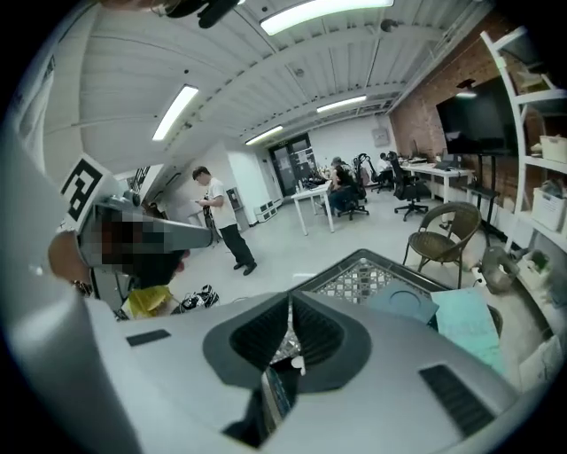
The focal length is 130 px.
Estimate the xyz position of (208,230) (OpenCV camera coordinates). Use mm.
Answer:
(-98, 6, 151)

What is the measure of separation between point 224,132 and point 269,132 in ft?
4.29

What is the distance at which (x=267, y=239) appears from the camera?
287.4 centimetres

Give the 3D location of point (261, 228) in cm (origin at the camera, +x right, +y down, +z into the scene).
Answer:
(-75.7, 6.0, 380.5)

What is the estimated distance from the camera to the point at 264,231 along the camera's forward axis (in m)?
3.45

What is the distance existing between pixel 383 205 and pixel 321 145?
137.52 inches

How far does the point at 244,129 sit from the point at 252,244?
3.46 meters

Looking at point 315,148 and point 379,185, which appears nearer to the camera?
point 379,185

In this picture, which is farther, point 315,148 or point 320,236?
point 315,148

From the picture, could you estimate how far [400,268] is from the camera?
1.355 ft

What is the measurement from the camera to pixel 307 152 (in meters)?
5.06

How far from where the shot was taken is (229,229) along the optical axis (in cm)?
165.2

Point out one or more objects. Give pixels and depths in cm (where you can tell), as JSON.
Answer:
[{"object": "wicker chair", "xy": [447, 232]}, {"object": "table", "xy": [359, 277], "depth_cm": 46.7}]

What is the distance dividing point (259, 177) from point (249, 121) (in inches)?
79.23

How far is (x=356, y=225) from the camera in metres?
2.27

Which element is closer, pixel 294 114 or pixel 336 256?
pixel 336 256

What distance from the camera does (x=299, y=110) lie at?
10.101ft

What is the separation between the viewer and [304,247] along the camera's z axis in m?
2.12
